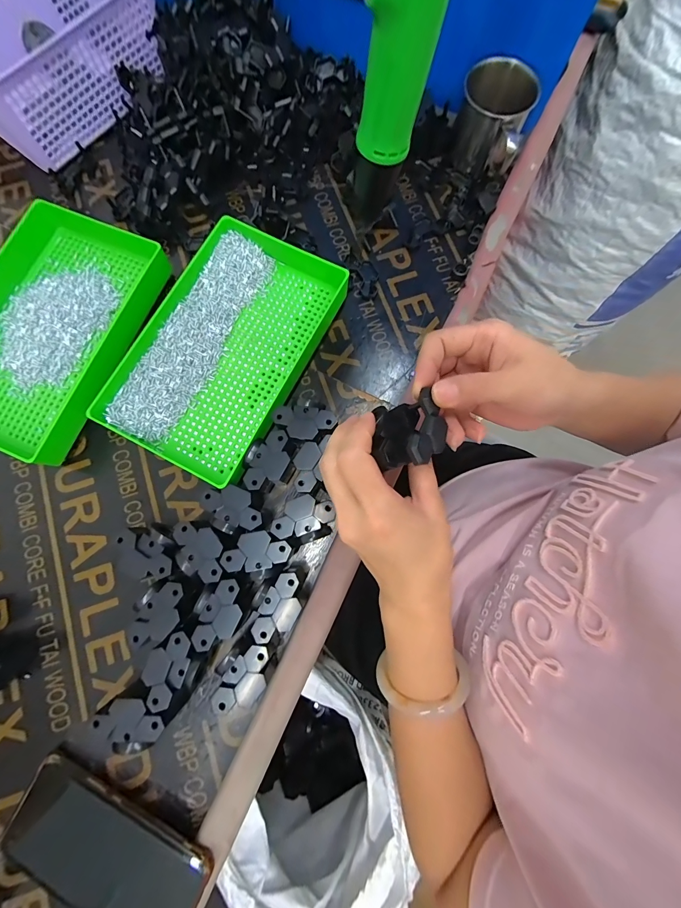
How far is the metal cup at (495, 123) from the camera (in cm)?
36.6
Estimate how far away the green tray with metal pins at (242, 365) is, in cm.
33.5
